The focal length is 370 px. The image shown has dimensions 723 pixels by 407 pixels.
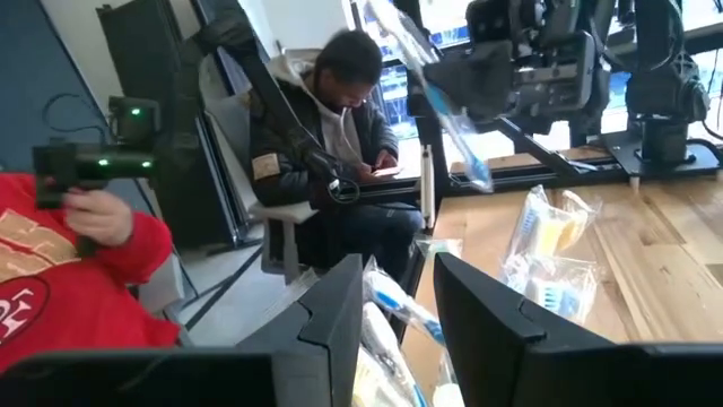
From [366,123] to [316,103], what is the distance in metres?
0.270

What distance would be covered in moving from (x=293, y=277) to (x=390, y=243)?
435 mm

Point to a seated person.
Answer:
(338, 147)

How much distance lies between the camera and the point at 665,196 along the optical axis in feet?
1.729

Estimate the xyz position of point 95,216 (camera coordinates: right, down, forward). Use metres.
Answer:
(-0.332, 0.016, 0.439)

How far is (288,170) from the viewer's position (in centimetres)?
94.1

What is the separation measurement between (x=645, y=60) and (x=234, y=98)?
1.028 metres

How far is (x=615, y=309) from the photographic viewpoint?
0.373 meters

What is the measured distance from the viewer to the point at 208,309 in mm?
2015

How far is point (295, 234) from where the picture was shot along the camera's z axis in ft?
3.891

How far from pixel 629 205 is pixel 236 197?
8.498 ft

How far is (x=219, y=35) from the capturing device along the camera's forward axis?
0.579 m

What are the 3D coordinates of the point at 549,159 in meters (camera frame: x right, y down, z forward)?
(0.306, -0.074, 0.614)

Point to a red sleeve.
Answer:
[142, 247]

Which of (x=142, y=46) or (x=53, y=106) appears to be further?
(x=142, y=46)

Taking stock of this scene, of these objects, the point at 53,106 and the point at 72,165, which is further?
the point at 53,106

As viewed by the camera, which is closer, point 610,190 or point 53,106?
point 610,190

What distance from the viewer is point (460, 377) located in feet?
0.277

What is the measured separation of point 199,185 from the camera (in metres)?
2.527
